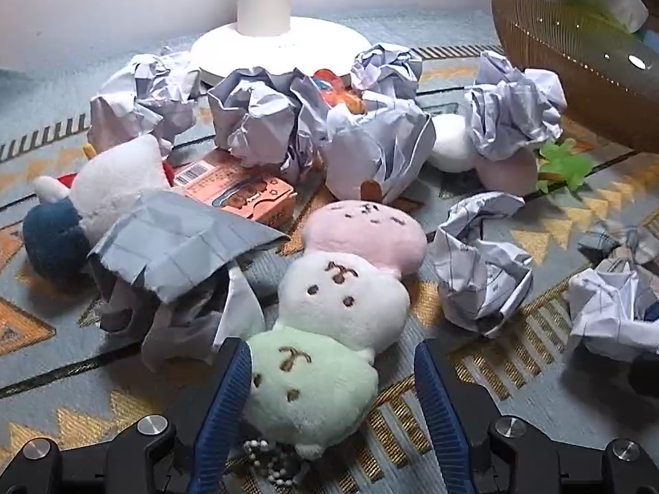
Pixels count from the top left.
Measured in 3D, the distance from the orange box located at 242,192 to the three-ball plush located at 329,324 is 8 cm.
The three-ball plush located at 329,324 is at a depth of 14 cm.
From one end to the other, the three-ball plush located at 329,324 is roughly 5 cm.
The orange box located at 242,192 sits 19 cm from the camera.
